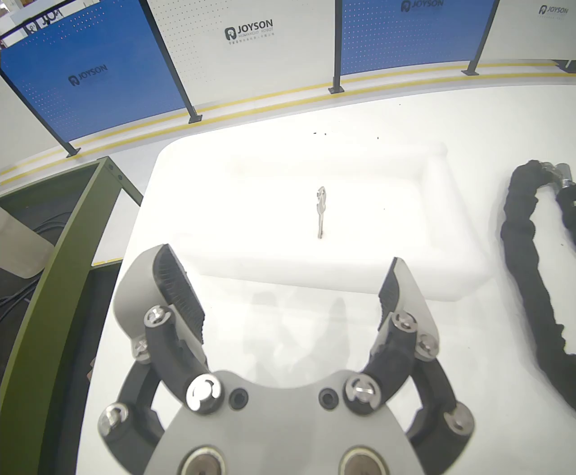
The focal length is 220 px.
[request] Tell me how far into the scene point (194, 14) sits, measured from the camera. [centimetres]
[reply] 161.9cm or so.
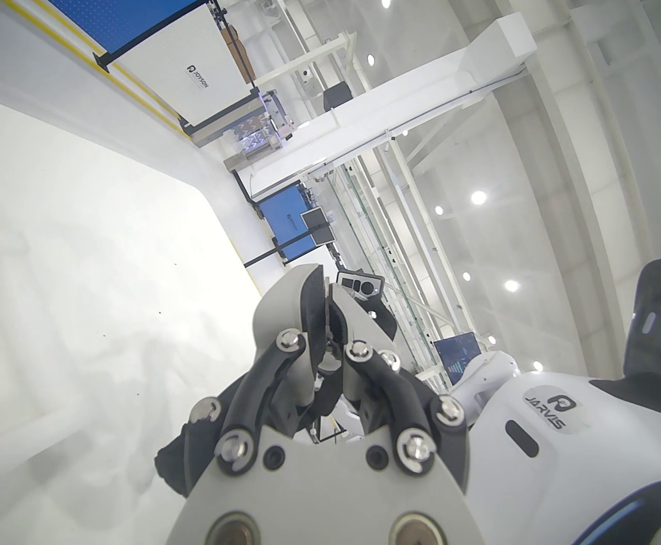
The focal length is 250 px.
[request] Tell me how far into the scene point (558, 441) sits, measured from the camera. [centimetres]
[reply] 29.7cm or so.
